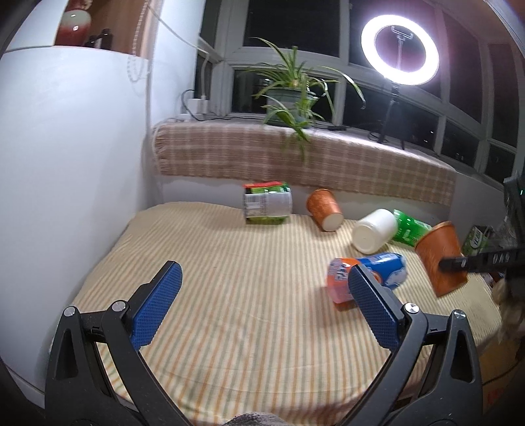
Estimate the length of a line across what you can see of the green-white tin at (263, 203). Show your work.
True size ~ 10.2 cm
Opposite edges: (243, 203), (292, 203)
Size in the image = 292 - 243 = 49 px
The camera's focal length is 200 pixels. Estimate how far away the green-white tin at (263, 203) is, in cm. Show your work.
Depth = focal length * true size / size in the image = 200 * 10.2 / 49 = 41.6 cm
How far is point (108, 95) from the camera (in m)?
0.279
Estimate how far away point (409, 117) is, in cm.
104.9
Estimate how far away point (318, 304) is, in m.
0.258
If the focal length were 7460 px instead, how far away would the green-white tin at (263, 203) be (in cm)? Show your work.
Depth = focal length * true size / size in the image = 7460 * 10.2 / 49 = 1552.9 cm
